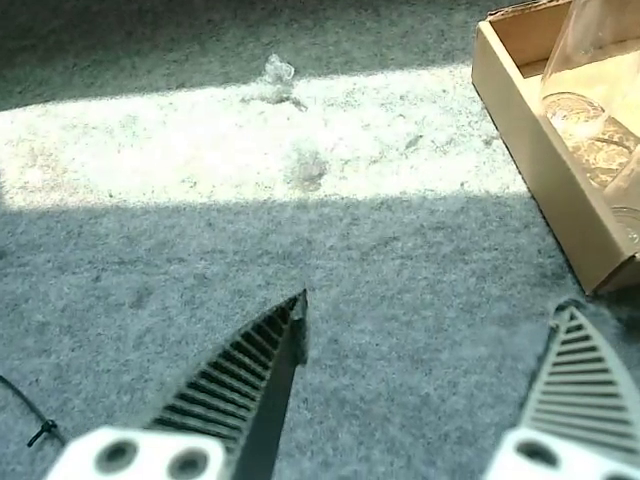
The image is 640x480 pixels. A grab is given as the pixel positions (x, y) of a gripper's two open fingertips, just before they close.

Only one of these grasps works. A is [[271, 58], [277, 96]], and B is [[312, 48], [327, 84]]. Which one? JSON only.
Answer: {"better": "A", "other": "misses"}

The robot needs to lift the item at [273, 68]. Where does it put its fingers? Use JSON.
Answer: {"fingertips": [[239, 83], [318, 70]]}

